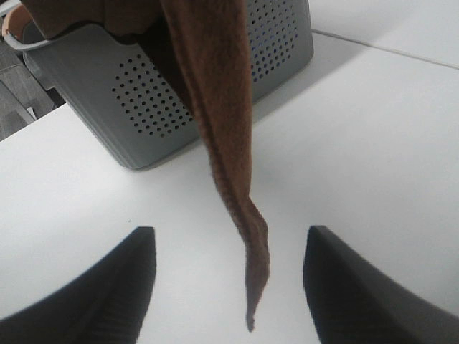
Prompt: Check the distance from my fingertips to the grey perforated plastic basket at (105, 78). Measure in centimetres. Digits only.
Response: 27.8

